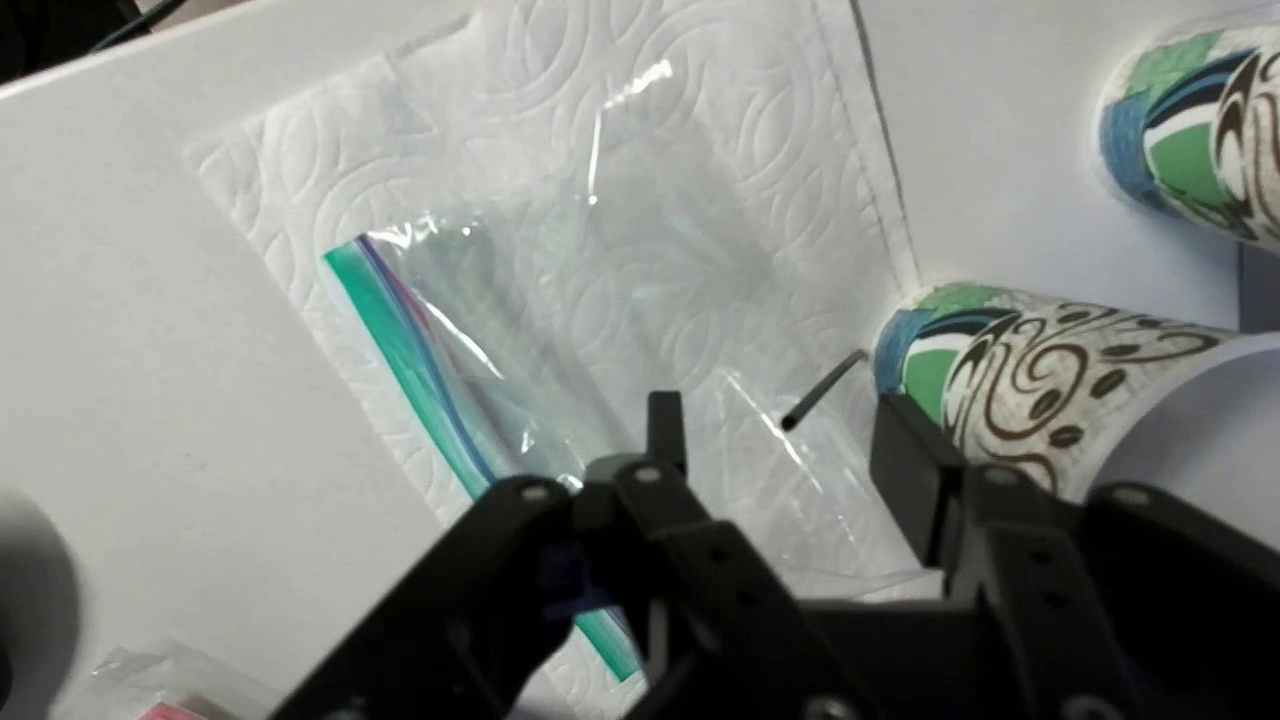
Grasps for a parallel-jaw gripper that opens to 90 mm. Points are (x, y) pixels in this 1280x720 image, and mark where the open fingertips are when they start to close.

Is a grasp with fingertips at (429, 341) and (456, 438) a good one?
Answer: No

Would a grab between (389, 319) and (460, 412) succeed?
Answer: No

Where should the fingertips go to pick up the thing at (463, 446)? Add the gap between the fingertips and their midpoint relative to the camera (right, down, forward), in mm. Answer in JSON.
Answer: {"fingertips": [[373, 394], [479, 341]], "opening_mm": 37, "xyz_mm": [-69, 1, 229]}

